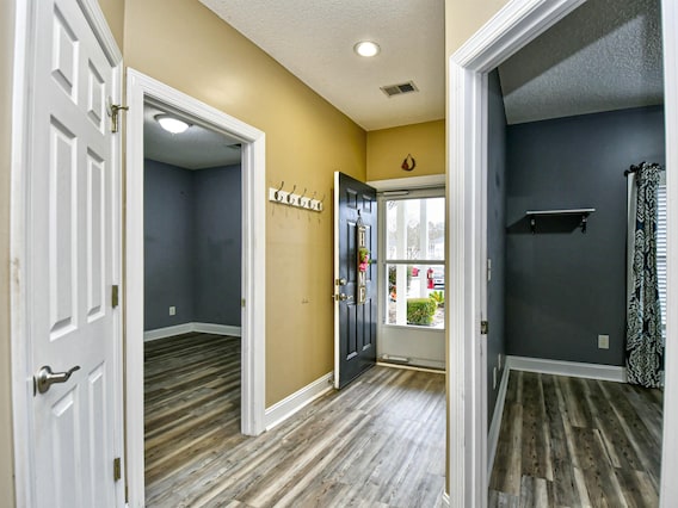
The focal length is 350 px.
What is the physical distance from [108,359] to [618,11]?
3403 millimetres

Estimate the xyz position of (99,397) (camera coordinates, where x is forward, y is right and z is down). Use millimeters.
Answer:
(1500, -995, 599)

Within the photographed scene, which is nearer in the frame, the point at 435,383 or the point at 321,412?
the point at 321,412

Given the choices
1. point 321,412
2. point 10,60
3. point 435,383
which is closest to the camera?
point 10,60

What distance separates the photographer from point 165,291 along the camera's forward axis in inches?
226

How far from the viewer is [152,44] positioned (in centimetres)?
187

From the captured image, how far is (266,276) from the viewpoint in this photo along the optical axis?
2.68m

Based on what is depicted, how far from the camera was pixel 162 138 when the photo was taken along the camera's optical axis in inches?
183

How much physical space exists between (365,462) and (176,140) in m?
4.39

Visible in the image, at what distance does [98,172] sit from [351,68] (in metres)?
2.15

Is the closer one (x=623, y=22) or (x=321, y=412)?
(x=623, y=22)

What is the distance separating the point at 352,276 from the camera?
145 inches

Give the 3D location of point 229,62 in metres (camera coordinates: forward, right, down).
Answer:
(2.35, -0.72, -1.27)

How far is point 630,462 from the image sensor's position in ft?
7.16

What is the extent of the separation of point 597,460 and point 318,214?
9.13ft

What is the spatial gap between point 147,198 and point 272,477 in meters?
4.76

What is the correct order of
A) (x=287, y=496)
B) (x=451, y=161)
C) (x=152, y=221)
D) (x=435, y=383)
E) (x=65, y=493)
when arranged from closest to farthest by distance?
1. (x=65, y=493)
2. (x=451, y=161)
3. (x=287, y=496)
4. (x=435, y=383)
5. (x=152, y=221)

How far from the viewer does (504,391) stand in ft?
10.7

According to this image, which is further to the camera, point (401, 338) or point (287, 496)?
point (401, 338)

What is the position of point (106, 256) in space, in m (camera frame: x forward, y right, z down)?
(1.57, -1.01, 0.01)

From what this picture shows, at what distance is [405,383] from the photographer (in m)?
3.61

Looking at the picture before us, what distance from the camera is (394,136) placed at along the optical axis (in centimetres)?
419

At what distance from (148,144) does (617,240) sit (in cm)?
580
